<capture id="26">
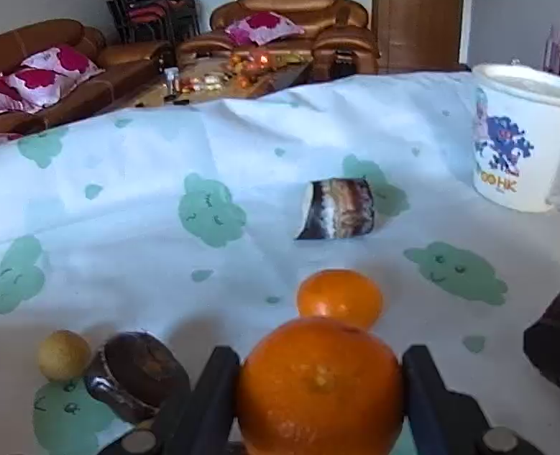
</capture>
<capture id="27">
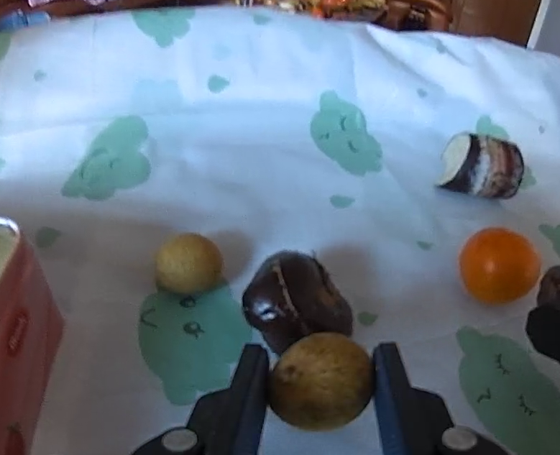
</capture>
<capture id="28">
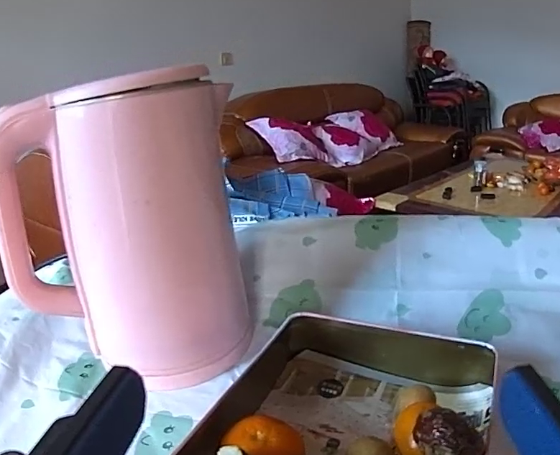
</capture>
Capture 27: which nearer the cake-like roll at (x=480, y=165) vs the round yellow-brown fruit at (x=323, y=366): the round yellow-brown fruit
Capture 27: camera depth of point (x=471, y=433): 73 mm
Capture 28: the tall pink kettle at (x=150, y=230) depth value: 289 mm
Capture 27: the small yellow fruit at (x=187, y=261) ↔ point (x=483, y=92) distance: 261 mm
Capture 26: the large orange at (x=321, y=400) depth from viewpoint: 94 mm
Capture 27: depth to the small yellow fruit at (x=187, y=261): 166 mm
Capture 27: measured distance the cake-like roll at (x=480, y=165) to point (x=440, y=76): 106 mm
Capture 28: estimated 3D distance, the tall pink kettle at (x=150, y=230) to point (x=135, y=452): 149 mm
